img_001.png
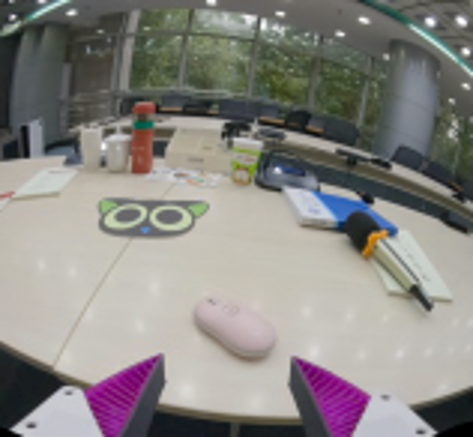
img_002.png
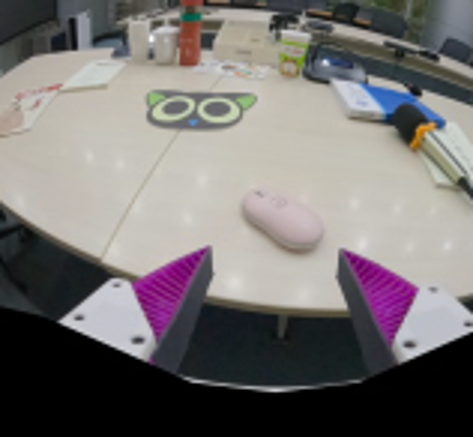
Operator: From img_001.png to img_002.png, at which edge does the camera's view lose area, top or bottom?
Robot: top
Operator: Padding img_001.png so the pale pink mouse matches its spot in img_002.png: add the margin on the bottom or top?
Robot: bottom
